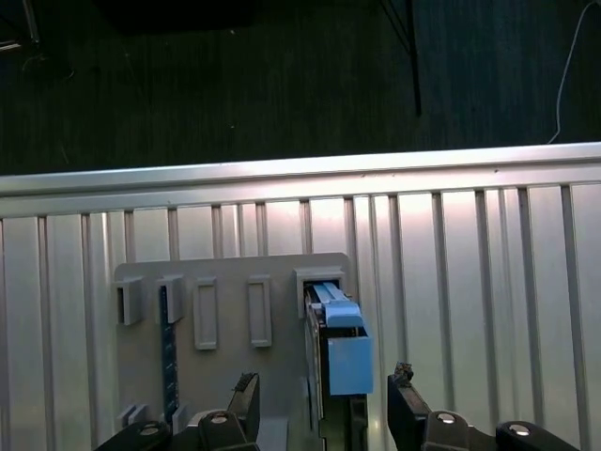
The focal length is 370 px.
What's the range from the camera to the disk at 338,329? The disk at 338,329 sits about 176 millimeters away.
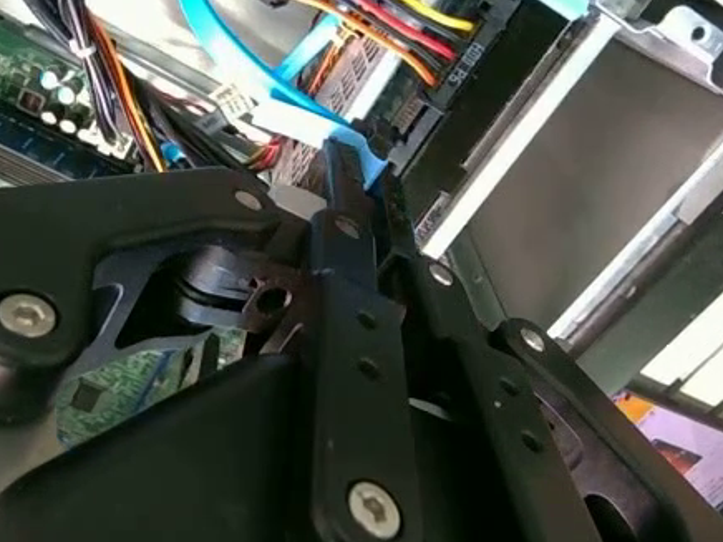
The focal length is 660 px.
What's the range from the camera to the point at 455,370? The point at 455,370 sits about 99 millimeters away.
